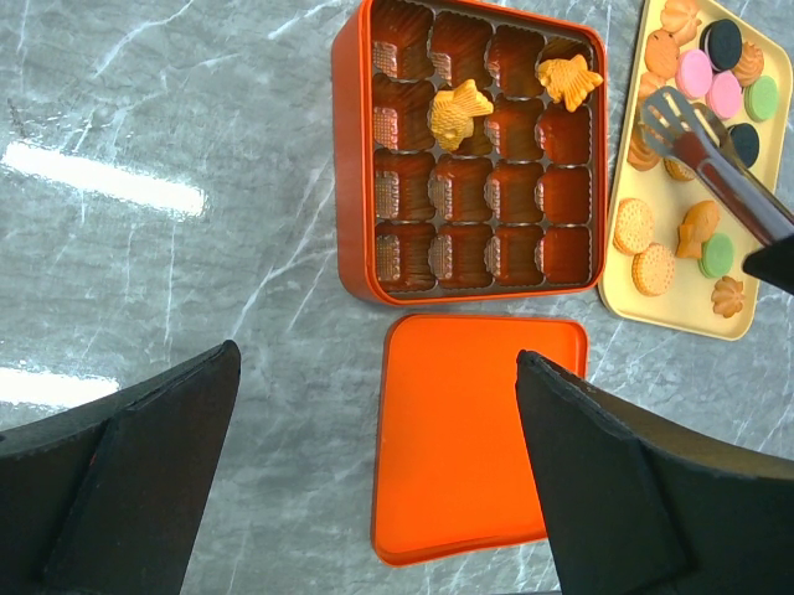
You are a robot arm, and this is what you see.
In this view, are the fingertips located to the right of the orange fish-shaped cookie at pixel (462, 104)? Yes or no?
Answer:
no
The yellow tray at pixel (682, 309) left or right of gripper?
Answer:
right
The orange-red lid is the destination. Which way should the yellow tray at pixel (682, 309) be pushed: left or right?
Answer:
left
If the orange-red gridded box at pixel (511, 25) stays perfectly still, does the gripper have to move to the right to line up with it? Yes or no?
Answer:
yes
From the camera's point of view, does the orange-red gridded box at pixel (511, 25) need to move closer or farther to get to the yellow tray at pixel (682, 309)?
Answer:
farther
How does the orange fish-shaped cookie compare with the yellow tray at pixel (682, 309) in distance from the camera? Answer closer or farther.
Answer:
closer
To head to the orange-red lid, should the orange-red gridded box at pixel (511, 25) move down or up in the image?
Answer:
down
